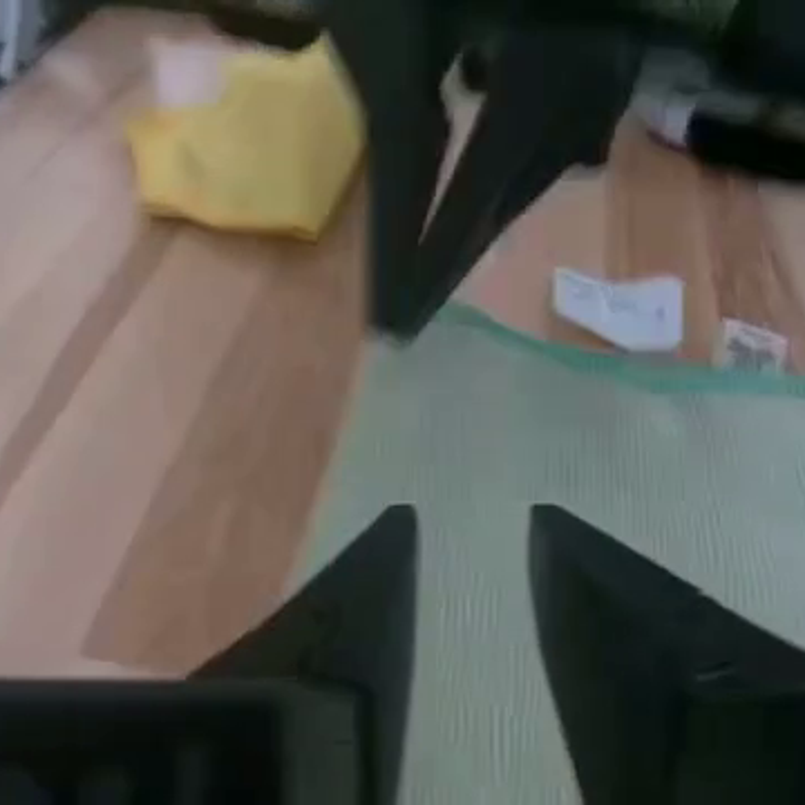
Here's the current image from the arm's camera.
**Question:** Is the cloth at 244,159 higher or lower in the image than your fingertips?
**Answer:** higher

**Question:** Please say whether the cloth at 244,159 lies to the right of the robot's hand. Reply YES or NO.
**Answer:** NO

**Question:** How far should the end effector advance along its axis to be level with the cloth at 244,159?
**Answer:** 215 mm

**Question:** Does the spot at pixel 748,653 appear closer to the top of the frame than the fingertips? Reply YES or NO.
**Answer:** NO

